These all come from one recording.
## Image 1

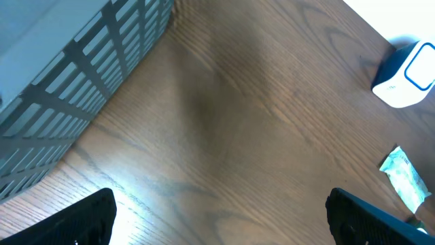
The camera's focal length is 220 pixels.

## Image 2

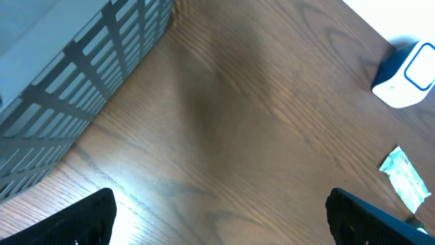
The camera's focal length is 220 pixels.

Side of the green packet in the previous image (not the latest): right.
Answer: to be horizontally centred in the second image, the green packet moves left.
